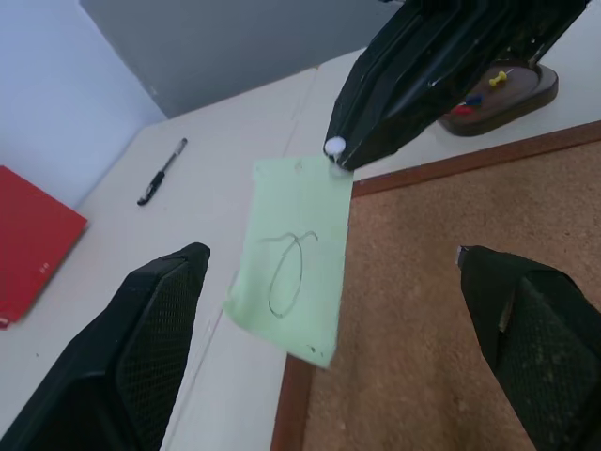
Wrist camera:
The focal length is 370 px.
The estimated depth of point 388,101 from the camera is 11.2 cm.
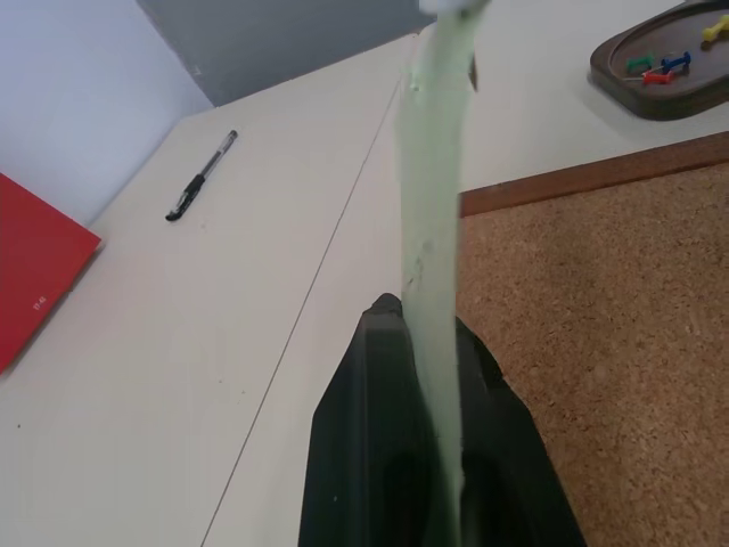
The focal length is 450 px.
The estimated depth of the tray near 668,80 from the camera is 22.6 cm.
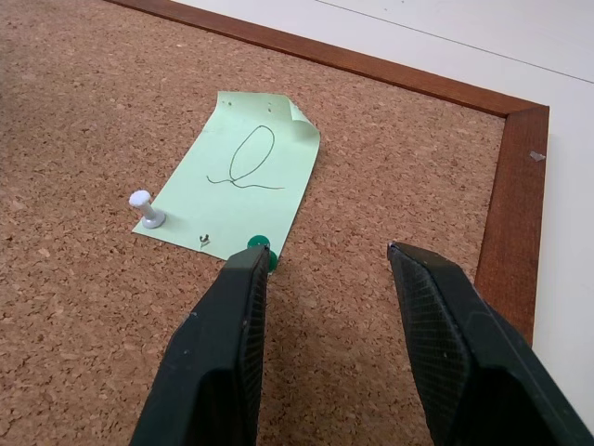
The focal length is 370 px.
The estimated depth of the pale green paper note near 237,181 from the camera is 13.7 cm.
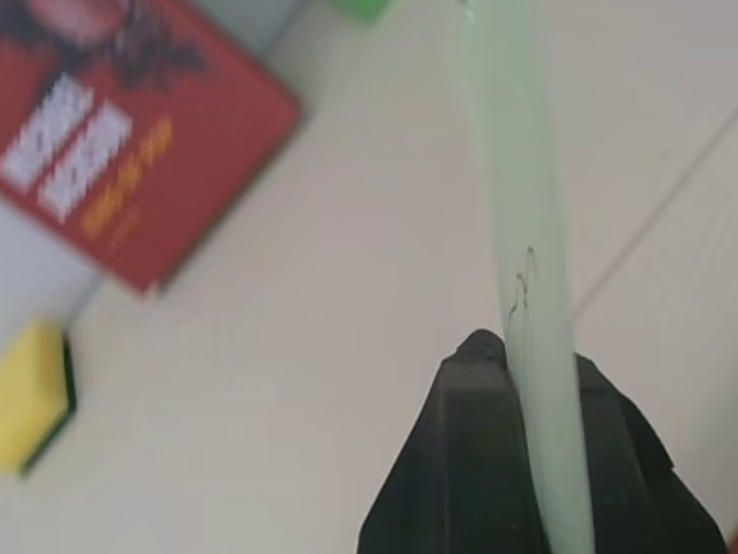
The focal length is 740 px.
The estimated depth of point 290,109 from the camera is 45.8 cm.
